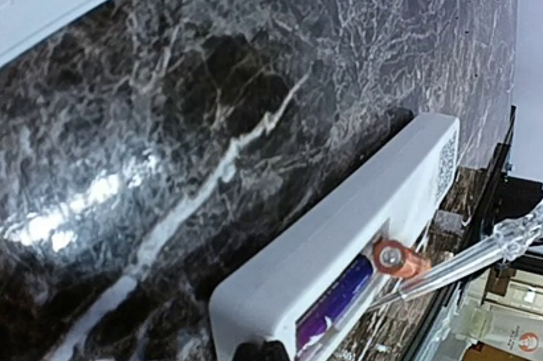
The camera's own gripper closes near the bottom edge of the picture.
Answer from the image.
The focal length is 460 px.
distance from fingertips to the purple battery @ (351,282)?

The purple battery @ (351,282) is 3.7 cm away.

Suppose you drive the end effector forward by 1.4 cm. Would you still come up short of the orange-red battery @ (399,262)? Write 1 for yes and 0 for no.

1

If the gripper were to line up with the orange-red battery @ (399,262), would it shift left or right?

Going by the photo, right.

